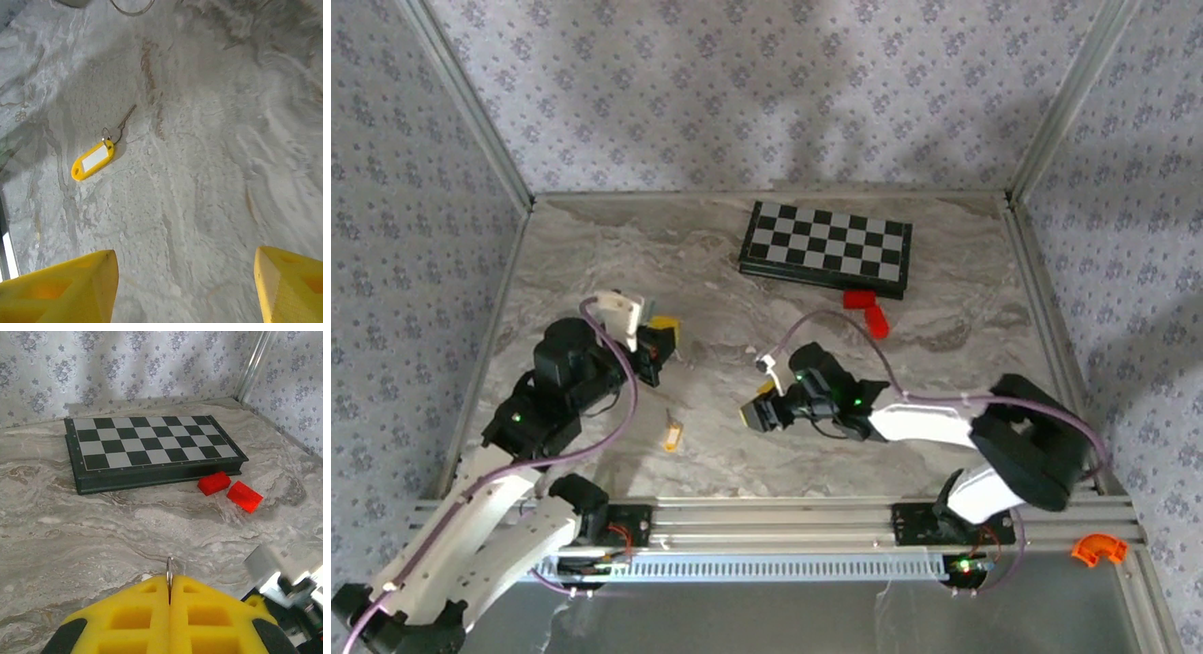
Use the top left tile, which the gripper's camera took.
Is the keys at (93, 161) leftward or rightward of the gripper? Tell me briefly.
Answer:
Left, that's it.
Would a 21 cm advance of the TCP along its approach vector fall short of the keys at (93, 161)?
Answer:
no
